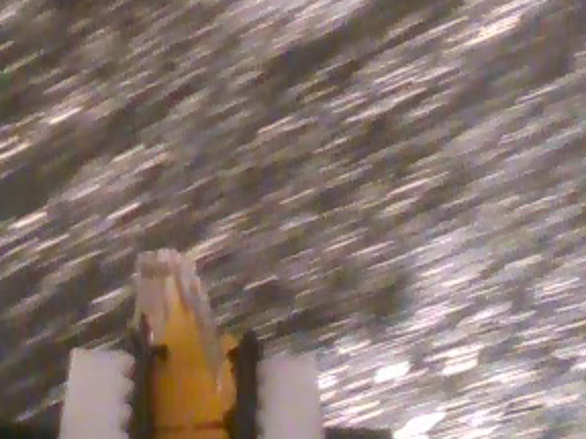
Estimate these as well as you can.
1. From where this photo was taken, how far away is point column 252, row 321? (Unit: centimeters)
22.1 centimeters.
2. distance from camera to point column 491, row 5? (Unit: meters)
0.209 meters.
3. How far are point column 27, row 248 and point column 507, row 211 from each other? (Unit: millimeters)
84 millimeters.
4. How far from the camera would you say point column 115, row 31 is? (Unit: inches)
7.9 inches.
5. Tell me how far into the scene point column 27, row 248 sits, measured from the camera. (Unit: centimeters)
21.2 centimeters.
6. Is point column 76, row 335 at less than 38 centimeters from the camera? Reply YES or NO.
YES.
